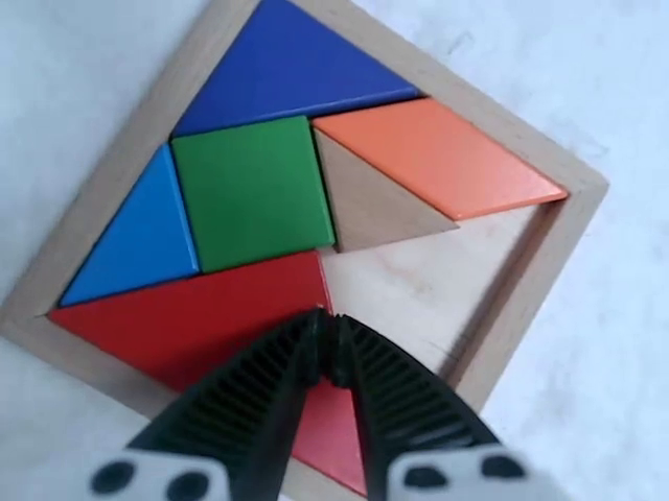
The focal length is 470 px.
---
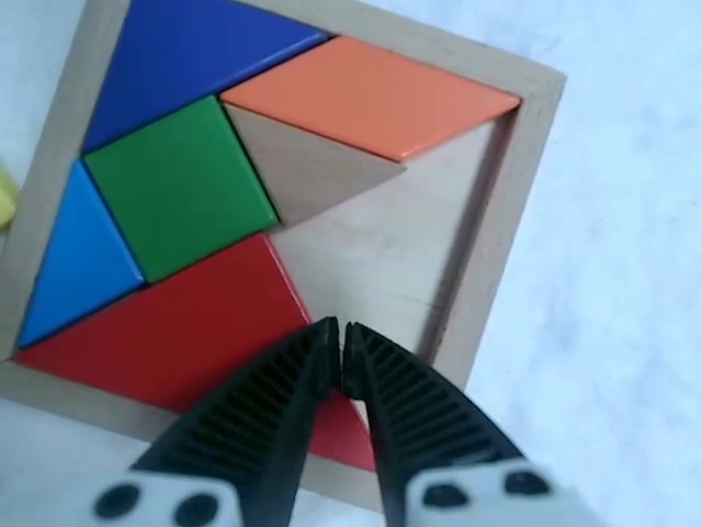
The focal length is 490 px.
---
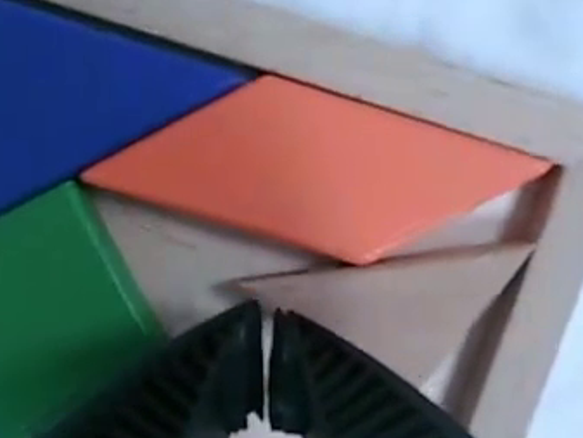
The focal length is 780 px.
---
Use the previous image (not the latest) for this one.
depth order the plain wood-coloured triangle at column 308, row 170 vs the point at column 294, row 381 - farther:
The plain wood-coloured triangle at column 308, row 170
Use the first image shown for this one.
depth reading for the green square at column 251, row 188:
13.4 cm
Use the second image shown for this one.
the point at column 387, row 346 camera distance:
11.8 cm
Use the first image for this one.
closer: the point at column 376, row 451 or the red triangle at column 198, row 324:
The point at column 376, row 451
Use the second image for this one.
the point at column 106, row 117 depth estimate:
13.7 cm
